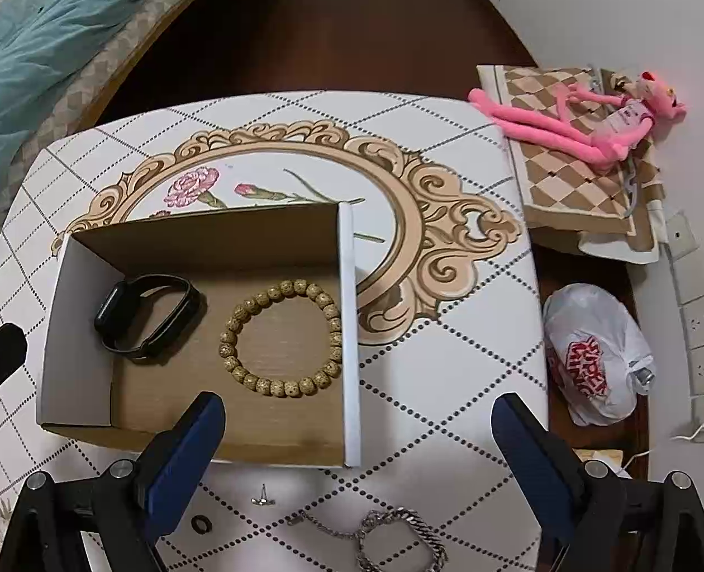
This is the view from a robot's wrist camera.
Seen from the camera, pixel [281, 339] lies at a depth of 205 mm.
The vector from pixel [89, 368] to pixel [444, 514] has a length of 241 mm.
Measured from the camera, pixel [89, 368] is 171 mm away.
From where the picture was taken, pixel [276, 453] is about 152 mm away.
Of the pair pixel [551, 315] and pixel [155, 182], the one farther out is pixel [551, 315].
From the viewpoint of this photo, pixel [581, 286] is 592 mm away.
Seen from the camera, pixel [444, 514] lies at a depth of 168 mm.
